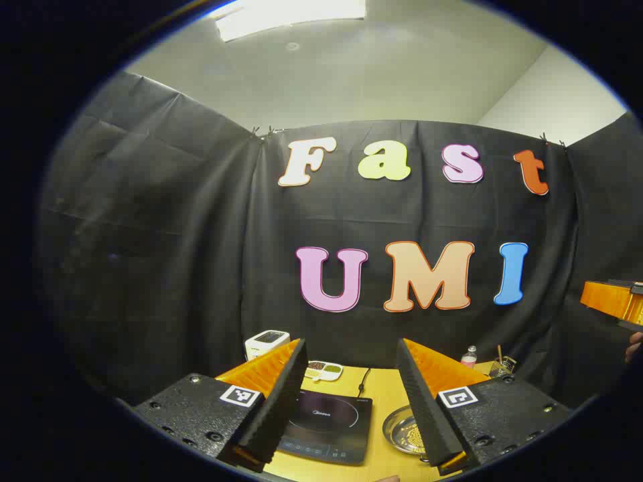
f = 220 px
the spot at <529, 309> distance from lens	51.0cm
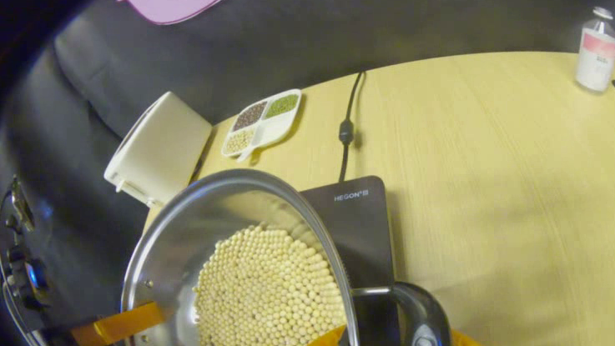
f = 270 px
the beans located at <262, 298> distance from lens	20.4cm
